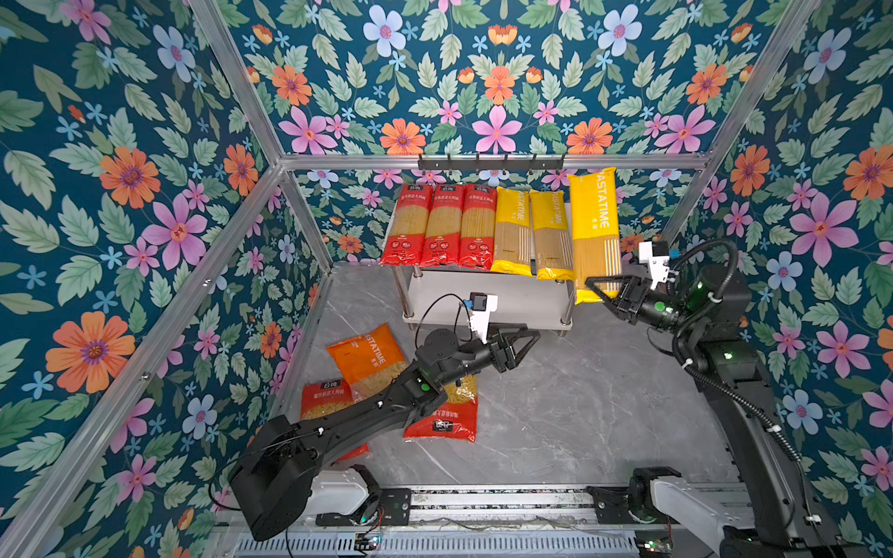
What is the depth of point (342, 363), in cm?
93.8
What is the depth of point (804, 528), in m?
0.37
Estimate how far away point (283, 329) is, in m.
1.02
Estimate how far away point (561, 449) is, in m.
0.84
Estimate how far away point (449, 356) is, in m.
0.55
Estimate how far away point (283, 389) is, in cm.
99.3
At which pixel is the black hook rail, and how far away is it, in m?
(449, 165), 0.938 m
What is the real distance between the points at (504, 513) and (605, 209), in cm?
67.8
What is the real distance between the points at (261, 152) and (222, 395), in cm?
62.4
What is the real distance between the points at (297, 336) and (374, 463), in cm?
50.5
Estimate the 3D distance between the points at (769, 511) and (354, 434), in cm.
52.7
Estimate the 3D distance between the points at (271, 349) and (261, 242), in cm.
30.0
